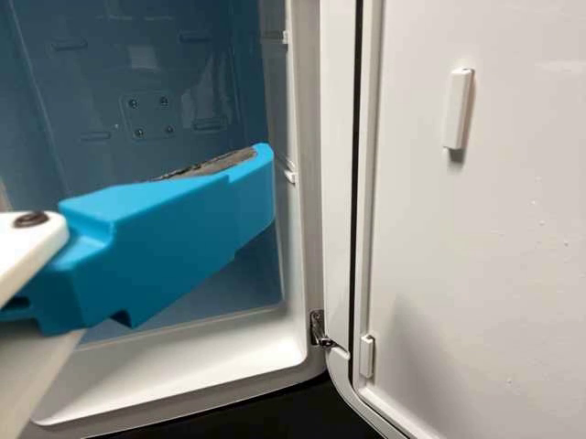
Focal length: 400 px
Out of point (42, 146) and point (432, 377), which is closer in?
point (432, 377)

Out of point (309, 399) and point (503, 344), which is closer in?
point (503, 344)

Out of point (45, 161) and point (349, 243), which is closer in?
point (349, 243)

